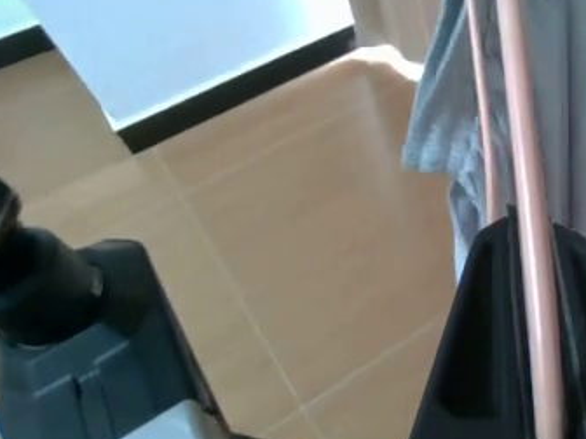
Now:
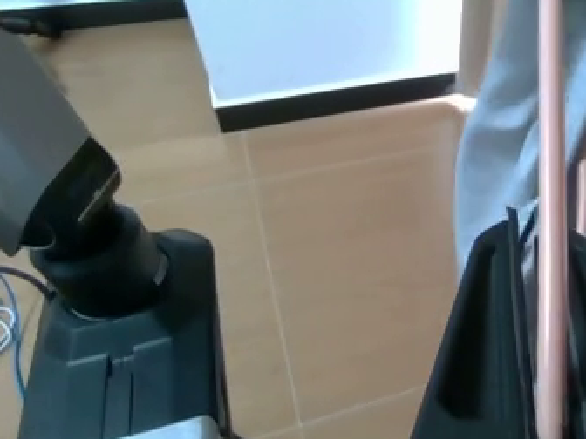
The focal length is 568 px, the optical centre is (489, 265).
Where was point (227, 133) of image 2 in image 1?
[138, 153]
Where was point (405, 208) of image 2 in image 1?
[340, 174]
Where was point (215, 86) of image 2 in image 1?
[108, 109]
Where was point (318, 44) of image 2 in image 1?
[199, 35]
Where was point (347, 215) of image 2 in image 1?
[286, 198]
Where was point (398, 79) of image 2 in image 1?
[297, 48]
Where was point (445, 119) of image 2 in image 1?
[358, 75]
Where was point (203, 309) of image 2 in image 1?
[152, 306]
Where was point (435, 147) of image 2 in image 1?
[356, 105]
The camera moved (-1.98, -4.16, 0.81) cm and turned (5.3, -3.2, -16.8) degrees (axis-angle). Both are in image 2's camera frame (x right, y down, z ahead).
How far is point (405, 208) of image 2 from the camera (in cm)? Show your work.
Same point in image 1: (340, 174)
Lens distortion: small
Without the rotation = (340, 174) rotated by (-5.3, 3.2, 16.8) degrees = (399, 194)
Disparity in y = 194 - 208 = -14 px
Pixels from centre = 194 - 265 = -71 px
Depth = (focal length * move down - pixels from centre * move ahead) / disparity = (568 * (-4.16) - (-71) * 0.81) / (-14) = (-2362.88 - (-57.51)) / (-14) = -2305.37 / (-14) = 164.7 cm
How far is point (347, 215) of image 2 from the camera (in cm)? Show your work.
Same point in image 1: (286, 198)
Lens distortion: small
Without the rotation = (286, 198) rotated by (-5.3, 3.2, 16.8) degrees = (342, 201)
Disparity in y = 201 - 215 = -14 px
Pixels from centre = 201 - 265 = -64 px
Depth = (focal length * move down - pixels from centre * move ahead) / disparity = (568 * (-4.16) - (-64) * 0.81) / (-14) = (-2362.88 - (-51.84)) / (-14) = -2311.04 / (-14) = 165.1 cm
